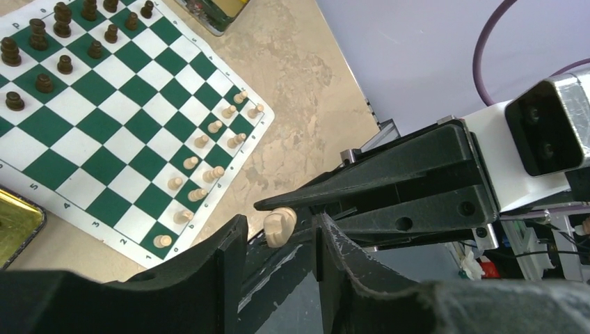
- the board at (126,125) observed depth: 398 mm.
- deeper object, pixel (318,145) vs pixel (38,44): Pixel (318,145).
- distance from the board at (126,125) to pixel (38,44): 126 mm.
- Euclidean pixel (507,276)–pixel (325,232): 1451 mm.
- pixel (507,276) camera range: 1219 mm.
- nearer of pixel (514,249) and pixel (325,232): Pixel (325,232).
